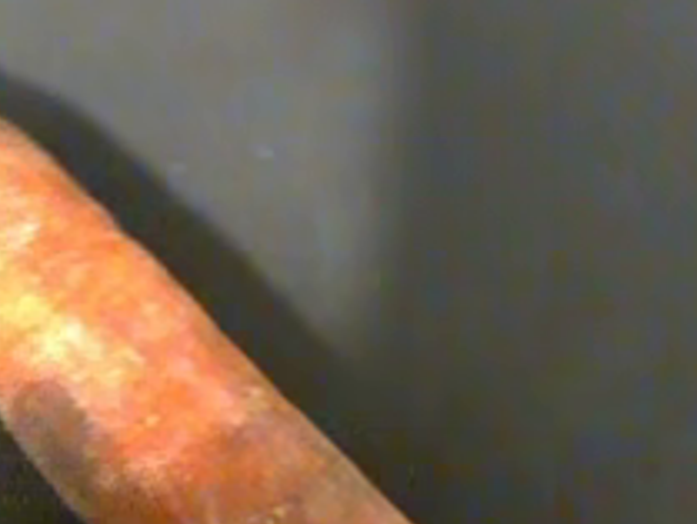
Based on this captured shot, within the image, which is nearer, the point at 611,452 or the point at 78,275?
the point at 78,275

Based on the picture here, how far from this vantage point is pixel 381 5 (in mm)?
109

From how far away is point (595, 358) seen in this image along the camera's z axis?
115 mm

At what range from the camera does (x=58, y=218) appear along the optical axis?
8.7 cm

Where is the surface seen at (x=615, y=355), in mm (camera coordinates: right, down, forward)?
(29, 10, 116)

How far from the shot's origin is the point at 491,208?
4.42 inches

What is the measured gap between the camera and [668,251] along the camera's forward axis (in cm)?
11.8

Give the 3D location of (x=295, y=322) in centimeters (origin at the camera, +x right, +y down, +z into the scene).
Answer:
(-0.5, 0.6, 10.7)

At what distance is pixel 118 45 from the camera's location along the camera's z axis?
10.2 centimetres

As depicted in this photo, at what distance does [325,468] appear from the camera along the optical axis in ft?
0.287

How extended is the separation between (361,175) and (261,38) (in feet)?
0.055

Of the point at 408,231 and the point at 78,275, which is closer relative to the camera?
the point at 78,275

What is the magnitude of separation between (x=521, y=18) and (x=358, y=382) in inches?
1.64

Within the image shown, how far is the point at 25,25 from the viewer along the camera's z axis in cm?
10.0

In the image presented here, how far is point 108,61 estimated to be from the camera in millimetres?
102

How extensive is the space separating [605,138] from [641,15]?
1.5 centimetres

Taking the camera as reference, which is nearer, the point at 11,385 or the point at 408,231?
the point at 11,385

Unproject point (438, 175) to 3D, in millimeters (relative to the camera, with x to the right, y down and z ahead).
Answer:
(9, -9, 111)

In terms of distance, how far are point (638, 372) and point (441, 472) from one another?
0.025m

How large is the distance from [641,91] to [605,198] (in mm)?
13
